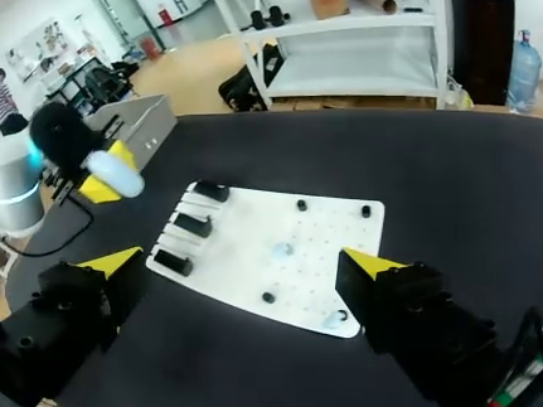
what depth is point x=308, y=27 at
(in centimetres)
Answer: It's about 112.5 cm away.
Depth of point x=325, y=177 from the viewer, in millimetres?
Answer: 358 mm, roughly.
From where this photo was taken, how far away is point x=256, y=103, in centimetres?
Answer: I'd say 174.1 cm.
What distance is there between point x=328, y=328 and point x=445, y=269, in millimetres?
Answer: Estimated: 138 mm.
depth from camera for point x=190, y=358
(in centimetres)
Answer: 26.6 cm or so.
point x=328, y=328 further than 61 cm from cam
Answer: no
